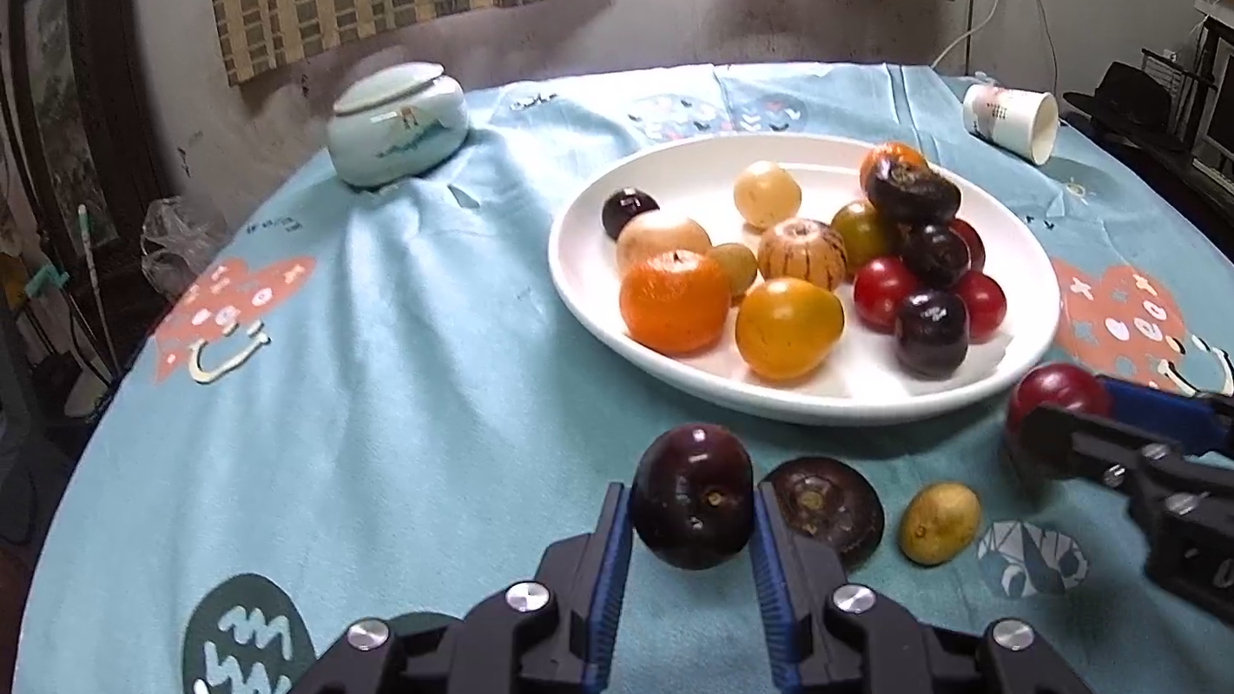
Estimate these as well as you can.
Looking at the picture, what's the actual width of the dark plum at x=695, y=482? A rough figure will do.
26 millimeters
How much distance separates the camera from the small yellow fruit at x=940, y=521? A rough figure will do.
150 millimeters
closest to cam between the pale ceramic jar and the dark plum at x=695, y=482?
The dark plum
